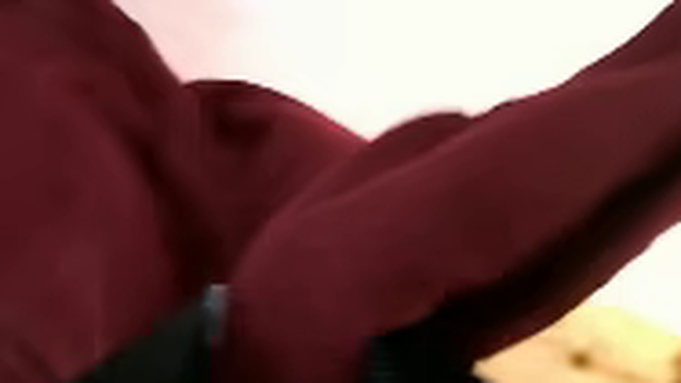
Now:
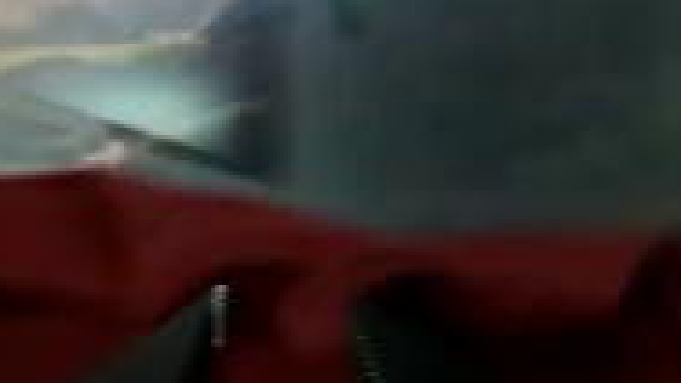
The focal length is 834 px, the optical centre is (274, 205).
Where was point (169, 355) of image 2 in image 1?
on the gripper
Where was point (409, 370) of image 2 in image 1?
on the gripper
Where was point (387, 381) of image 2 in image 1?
on the gripper
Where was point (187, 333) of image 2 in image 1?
on the gripper
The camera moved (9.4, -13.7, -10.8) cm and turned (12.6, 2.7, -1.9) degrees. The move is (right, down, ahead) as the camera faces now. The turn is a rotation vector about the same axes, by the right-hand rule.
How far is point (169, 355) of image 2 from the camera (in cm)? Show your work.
Same point in image 1: it moves with the camera, so can't triangulate
Estimated depth ≈ 15.8 cm
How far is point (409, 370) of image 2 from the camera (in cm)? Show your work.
Same point in image 1: it moves with the camera, so can't triangulate
Estimated depth ≈ 15.2 cm
